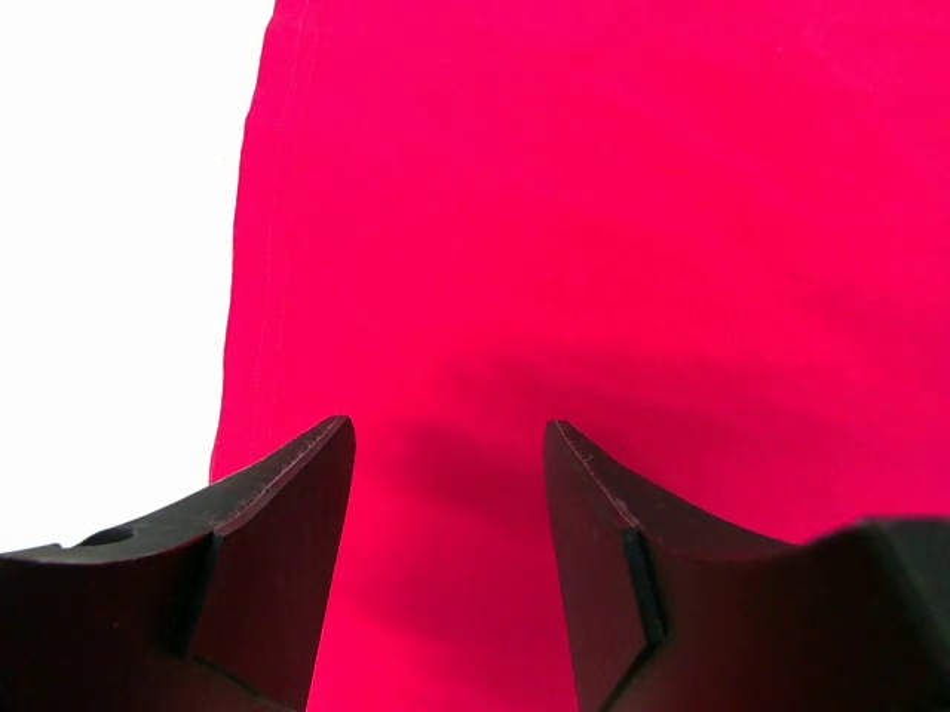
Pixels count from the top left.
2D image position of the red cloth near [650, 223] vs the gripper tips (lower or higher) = higher
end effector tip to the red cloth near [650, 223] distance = 0.10 metres
